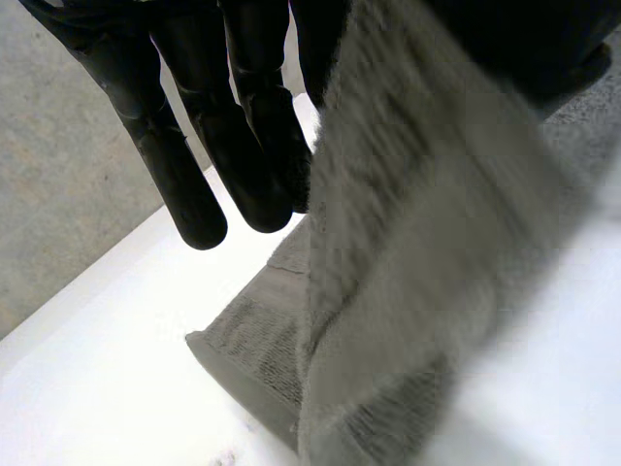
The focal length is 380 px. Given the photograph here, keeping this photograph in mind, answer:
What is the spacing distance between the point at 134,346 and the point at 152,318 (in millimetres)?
35

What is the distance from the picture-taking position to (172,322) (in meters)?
0.40

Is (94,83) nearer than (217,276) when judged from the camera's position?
No

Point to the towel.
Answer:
(408, 252)

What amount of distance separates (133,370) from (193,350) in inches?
2.95

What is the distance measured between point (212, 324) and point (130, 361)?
4.01 inches

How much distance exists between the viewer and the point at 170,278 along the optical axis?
0.48 m

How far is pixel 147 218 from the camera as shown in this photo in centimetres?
72.0

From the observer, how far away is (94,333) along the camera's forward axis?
0.47 meters

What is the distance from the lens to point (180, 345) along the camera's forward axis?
35.6cm

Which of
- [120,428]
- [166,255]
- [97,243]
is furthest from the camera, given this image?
[97,243]

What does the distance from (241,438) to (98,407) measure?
7.34 inches

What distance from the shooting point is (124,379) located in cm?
35.9

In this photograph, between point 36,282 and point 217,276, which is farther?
point 36,282

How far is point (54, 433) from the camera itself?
355mm

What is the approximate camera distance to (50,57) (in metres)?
0.59

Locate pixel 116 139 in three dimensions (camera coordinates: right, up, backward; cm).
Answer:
(-34.3, 17.1, -66.8)

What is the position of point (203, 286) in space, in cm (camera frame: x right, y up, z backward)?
(-11.9, -5.6, -41.8)
